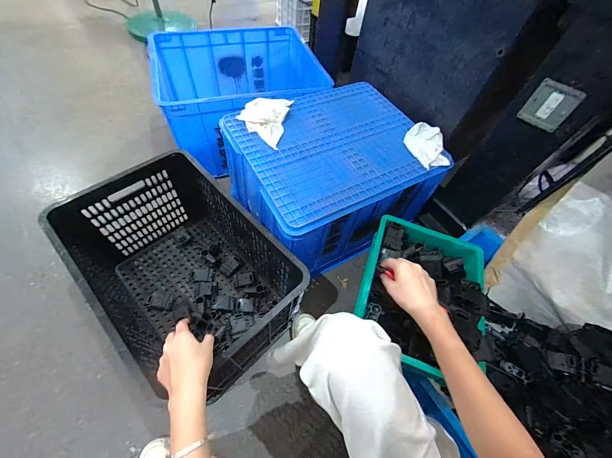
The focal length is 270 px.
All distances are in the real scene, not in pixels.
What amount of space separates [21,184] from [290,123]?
1056 mm

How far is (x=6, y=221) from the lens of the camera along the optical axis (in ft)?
3.070

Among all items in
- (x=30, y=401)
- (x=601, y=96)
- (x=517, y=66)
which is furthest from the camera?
(x=30, y=401)

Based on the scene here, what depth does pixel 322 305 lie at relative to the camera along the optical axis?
863 millimetres

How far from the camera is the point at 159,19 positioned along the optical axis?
1613 mm

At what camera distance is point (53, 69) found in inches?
55.00

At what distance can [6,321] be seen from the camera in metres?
0.771

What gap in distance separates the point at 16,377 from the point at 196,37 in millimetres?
1251

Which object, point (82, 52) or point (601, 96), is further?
point (82, 52)

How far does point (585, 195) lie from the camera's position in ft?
2.115

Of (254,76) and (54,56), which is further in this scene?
(54,56)

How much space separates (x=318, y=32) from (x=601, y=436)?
1.439 metres

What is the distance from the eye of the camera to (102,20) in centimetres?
166.7

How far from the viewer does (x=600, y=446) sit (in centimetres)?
55.0

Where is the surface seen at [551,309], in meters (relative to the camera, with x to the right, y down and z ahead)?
(0.643, 0.210, 0.701)

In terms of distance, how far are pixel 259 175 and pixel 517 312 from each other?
839 mm

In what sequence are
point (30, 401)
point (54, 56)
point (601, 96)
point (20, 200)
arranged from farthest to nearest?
point (54, 56) > point (20, 200) > point (30, 401) > point (601, 96)

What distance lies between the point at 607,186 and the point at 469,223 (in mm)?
345

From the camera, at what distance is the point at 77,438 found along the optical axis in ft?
2.084

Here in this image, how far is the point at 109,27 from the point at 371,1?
171.0 centimetres

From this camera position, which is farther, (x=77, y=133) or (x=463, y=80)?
(x=77, y=133)

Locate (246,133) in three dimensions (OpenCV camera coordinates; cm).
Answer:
(-17.0, -27.2, 76.4)

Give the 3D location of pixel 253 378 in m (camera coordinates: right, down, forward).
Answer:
(-0.144, 0.411, 0.736)
